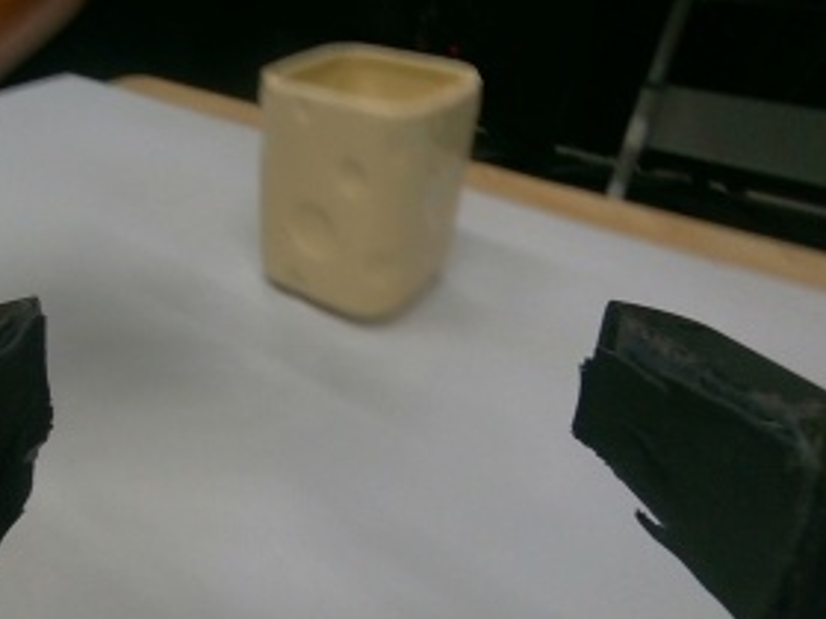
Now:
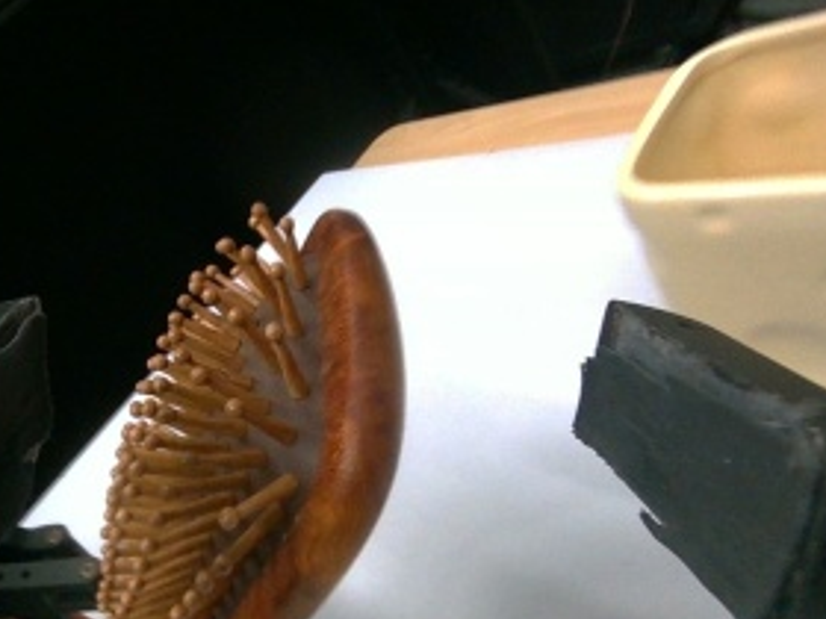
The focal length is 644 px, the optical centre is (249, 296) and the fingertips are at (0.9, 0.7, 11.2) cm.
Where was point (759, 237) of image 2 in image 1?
[318, 132]
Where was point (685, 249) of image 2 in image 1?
[283, 130]
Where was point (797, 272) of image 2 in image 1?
[328, 163]
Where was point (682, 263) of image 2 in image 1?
[278, 141]
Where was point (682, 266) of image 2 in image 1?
[277, 144]
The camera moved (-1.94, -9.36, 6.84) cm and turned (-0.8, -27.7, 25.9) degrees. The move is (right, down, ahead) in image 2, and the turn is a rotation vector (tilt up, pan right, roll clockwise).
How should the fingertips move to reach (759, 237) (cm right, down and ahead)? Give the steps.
Match in image 1: (318, 132)
Lens distortion: small
Without the rotation = (318, 132) rotated by (0.8, 27.7, -25.9) degrees = (565, 3)
Parallax in y = 3 - 237 = -234 px
Pixels from centre = 3 - 296 = -293 px
Depth = (focal length × move down - pixels from centre × move ahead) / parallax = (644 × (-9.36) - (-293) × 6.84) / (-234) = (-6027.84 - (-2004.12)) / (-234) = -4023.72 / (-234) = 17.2 cm
Right of the camera ≈ 13.8 cm
Down from the camera ≈ -1.6 cm
Offset = (right, down, depth) - fingertips = (13.8, -1.6, 17.2) - (0.9, 0.7, 11.2) = (12.9, -2.3, 6.0) cm
If I closed now, would that point be between the fingertips? no
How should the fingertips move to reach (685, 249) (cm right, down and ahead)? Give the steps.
Match in image 1: (283, 130)
Lens distortion: small
Without the rotation = (283, 130) rotated by (0.8, 27.7, -25.9) degrees = (524, 26)
Parallax in y = 26 - 249 = -223 px
Pixels from centre = 26 - 296 = -270 px
Depth = (focal length × move down - pixels from centre × move ahead) / parallax = (644 × (-9.36) - (-270) × 6.84) / (-223) = (-6027.84 - (-1846.8)) / (-223) = -4181.04 / (-223) = 18.7 cm
Right of the camera = (x - centre x) × depth / focal length = (685 - 249) × 18.7 / 644 = 12.7 cm
Down from the camera = (y - centre y) × depth / focal length = (249 - 296) × 18.7 / 644 = -1.4 cm
Offset = (right, down, depth) - fingertips = (12.7, -1.4, 18.7) - (0.9, 0.7, 11.2) = (11.8, -2.1, 7.5) cm
If I closed now, would that point be between the fingertips? no
